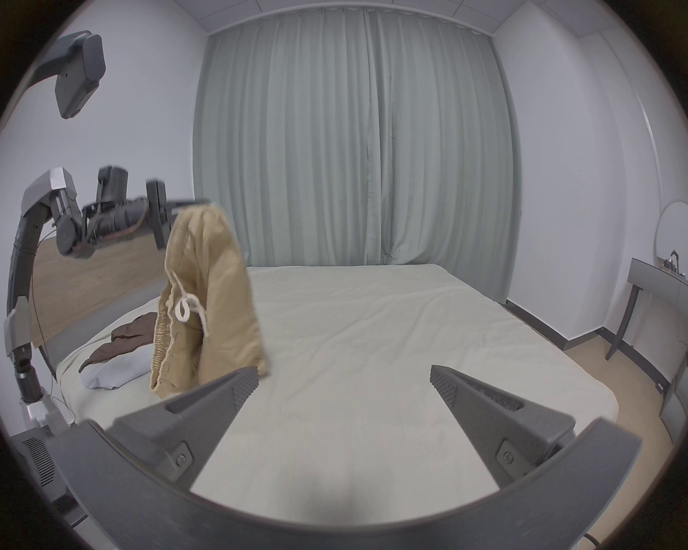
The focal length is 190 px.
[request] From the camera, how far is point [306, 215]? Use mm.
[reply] 1373
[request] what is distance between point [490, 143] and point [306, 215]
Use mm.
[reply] 1643
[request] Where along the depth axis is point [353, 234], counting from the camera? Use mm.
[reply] 1438
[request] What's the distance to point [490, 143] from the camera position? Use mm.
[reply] 1058
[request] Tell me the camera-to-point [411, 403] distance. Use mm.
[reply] 334
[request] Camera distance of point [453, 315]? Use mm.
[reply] 677
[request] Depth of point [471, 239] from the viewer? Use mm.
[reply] 1329
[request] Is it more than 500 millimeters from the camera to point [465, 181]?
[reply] Yes
